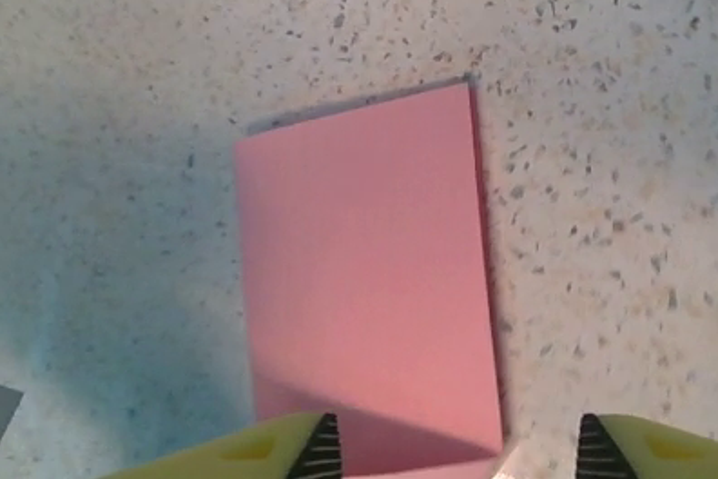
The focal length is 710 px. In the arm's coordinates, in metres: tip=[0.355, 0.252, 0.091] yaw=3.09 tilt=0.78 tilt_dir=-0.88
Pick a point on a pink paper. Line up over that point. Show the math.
Pink paper: at (367, 303)
Spot straight below the gripper: (663, 360)
Gap right in the image ≈ -0.090 m
Gap up in the image ≈ 0.010 m
Image right, in the arm's axes = (cos(yaw), sin(yaw)) = (cos(3.09), sin(3.09)) = (-0.999, 0.052)
Image up, in the arm's axes = (-sin(yaw), cos(yaw)) = (-0.052, -0.999)
Move = gap right × image right + gap up × image up = -0.090 × (-0.999, 0.052) + 0.010 × (-0.052, -0.999) = (0.089, -0.015) m
Goal = tip + move = (0.355, 0.252) + (0.089, -0.015) = (0.444, 0.237) m
Distance to move = √(0.089² + (-0.015)²) = 0.090 m
Lined up before moving (within 0.02 m)? 0.090 ≥ 0.02, so no
